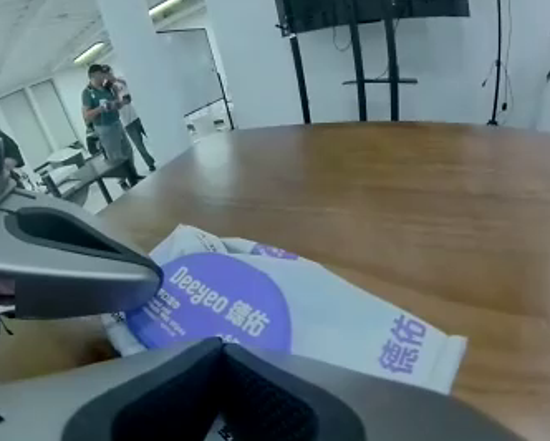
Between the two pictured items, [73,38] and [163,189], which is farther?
[73,38]

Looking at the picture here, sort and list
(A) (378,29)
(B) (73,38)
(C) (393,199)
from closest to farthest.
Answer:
(C) (393,199)
(A) (378,29)
(B) (73,38)

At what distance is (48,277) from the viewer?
0.279ft

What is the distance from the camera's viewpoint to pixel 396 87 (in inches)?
54.00

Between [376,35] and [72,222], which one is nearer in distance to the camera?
[72,222]

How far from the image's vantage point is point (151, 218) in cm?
28.7

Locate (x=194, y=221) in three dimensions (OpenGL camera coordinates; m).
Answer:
(-0.088, -0.001, -0.266)

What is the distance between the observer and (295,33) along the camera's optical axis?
52.90 inches

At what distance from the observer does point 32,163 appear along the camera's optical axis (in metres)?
4.008

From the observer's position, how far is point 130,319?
0.425ft

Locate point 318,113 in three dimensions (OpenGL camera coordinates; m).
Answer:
(0.385, 0.888, -2.029)

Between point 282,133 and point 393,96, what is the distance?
4.369 feet

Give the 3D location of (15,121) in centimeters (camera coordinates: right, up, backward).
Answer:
(-552.4, 222.3, -346.9)

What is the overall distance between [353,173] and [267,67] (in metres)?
2.025

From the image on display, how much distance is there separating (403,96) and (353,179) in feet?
6.313

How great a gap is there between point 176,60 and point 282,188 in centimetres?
251.7

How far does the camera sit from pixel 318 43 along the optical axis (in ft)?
5.484

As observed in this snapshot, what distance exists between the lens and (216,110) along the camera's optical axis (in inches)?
184.74

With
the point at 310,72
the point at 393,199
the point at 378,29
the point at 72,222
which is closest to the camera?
the point at 72,222

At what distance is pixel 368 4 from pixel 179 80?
1787mm

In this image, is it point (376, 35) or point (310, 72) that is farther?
point (310, 72)

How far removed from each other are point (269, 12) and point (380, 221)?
212.7 centimetres

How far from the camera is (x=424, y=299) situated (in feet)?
0.491
